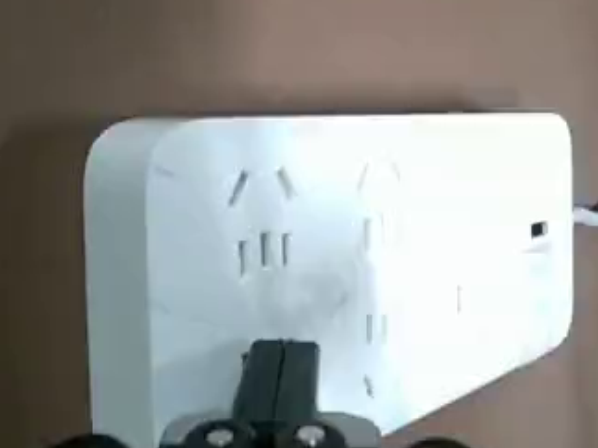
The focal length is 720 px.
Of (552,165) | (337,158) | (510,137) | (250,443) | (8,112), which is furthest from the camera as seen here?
(552,165)

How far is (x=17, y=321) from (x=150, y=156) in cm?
4.5

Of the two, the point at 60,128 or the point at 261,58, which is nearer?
the point at 60,128

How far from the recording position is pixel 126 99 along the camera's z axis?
0.544ft

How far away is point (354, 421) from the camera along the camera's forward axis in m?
0.141

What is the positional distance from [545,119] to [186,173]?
15.1 cm

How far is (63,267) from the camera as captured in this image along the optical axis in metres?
0.159

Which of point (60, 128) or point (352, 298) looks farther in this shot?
point (352, 298)

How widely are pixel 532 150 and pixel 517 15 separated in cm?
7.8

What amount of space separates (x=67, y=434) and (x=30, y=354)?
0.82 inches

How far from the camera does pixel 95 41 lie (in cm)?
15.9

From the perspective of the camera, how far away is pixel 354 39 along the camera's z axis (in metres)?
0.219

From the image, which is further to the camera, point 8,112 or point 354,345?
point 354,345

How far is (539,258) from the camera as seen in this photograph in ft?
0.816

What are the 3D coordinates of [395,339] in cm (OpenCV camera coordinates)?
(2.6, 3.1, 19.6)

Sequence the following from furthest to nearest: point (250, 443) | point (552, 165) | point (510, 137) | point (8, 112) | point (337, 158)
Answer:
point (552, 165), point (510, 137), point (337, 158), point (8, 112), point (250, 443)

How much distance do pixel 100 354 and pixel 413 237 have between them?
0.287 ft

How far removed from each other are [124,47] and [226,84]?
0.101ft

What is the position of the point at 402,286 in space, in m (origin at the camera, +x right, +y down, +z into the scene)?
(0.028, 0.016, 0.197)

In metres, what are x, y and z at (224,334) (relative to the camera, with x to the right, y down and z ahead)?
(-0.016, 0.023, 0.158)

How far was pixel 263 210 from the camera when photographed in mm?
162

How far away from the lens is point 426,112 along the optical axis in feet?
0.814

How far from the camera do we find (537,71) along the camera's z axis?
11.93 inches
